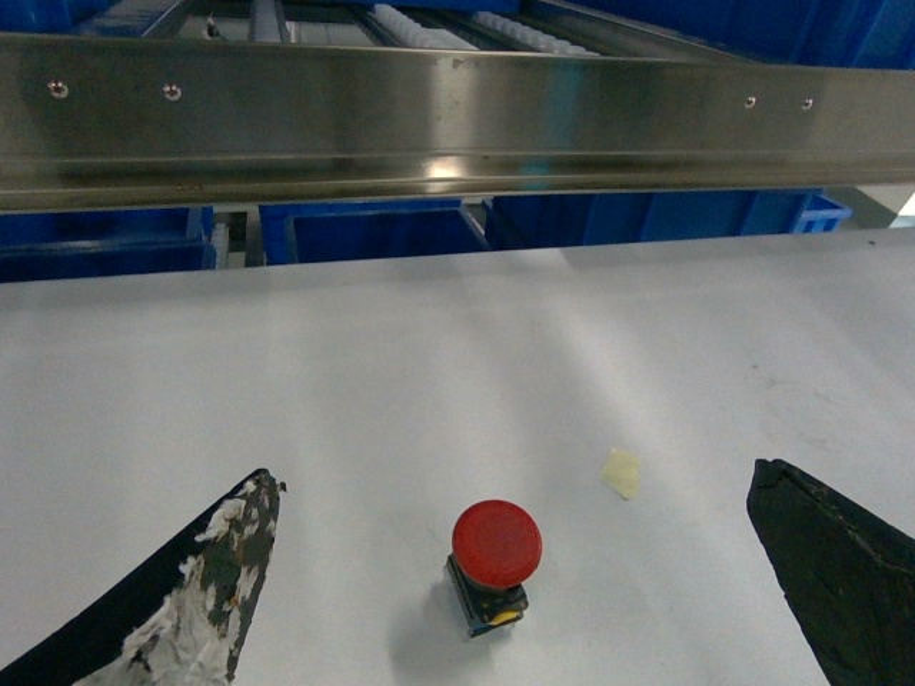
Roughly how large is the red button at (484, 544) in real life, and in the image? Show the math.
Real span: about 3.7 cm
Edge pixels: (452, 544), (541, 544)
Apparent span = 541 - 452 = 89 px
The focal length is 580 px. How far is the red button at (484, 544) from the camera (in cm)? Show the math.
Depth = focal length * real span / apparent span = 580 * 3.7 / 89 = 24.1 cm
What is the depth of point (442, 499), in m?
0.334
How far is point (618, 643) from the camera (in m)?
0.288
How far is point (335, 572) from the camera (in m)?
0.295
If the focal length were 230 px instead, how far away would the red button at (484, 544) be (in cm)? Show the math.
Depth = focal length * real span / apparent span = 230 * 3.7 / 89 = 9.6 cm
